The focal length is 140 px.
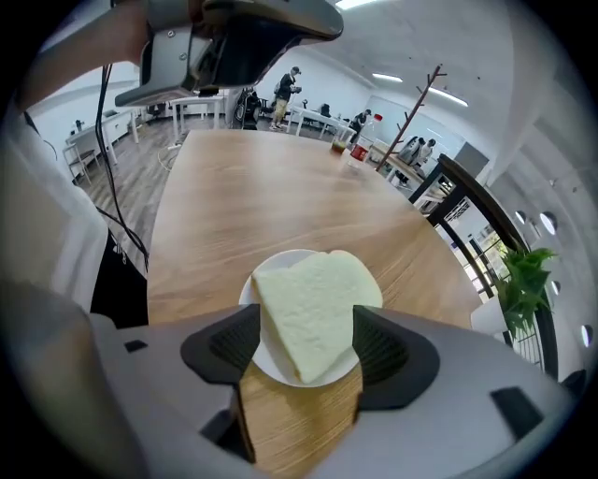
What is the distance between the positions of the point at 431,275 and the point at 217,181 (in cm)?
52.7

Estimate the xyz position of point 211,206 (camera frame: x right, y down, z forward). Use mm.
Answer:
(-146, -52, 206)

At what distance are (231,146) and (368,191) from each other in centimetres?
45.4

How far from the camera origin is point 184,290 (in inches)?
4.91

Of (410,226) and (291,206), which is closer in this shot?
(291,206)

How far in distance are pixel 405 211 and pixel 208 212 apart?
22.83 inches

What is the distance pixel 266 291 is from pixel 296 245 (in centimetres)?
8.7

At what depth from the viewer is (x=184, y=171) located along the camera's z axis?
237 mm

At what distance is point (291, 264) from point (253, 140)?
0.48 metres

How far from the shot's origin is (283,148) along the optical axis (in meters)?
0.45

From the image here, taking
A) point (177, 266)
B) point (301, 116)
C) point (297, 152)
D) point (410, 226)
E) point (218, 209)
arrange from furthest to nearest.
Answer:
1. point (301, 116)
2. point (297, 152)
3. point (410, 226)
4. point (218, 209)
5. point (177, 266)

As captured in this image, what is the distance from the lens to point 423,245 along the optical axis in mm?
342

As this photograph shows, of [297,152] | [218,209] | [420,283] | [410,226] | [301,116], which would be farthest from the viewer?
[301,116]

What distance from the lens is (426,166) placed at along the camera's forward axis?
11.338 ft

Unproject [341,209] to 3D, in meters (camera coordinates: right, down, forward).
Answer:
(0.090, -0.066, 0.309)

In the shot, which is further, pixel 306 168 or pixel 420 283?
pixel 306 168

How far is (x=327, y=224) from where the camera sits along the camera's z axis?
261 millimetres

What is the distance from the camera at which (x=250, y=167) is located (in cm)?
30.9

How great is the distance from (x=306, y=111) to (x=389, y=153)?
9.116 feet

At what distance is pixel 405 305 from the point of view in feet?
0.65

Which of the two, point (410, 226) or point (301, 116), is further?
point (301, 116)

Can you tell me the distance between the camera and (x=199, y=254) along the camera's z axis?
15.6cm

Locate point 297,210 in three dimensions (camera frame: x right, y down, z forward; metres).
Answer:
(-0.007, -0.053, 0.261)
